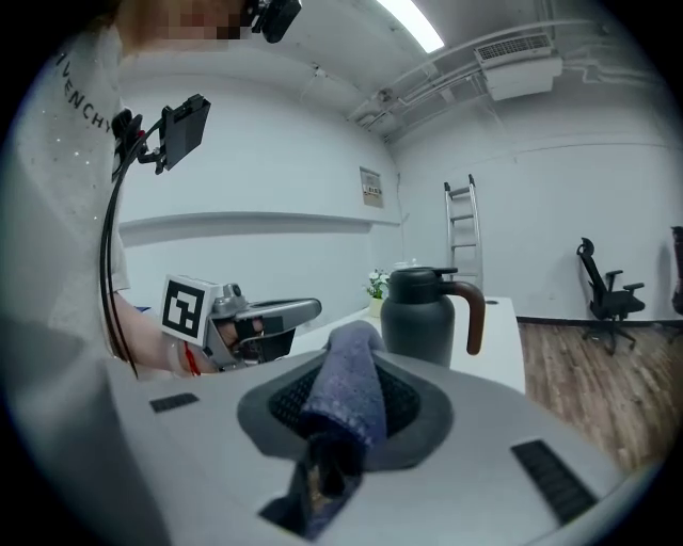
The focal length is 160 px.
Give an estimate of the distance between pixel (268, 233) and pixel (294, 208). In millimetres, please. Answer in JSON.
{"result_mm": 334}

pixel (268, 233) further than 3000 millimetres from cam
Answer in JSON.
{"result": false}

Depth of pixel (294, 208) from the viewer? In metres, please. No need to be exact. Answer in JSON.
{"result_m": 1.43}

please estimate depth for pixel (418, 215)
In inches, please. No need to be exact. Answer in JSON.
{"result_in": 93}

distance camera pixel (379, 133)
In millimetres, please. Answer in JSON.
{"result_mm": 2253}

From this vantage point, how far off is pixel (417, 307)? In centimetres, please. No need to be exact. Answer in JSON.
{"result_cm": 22}

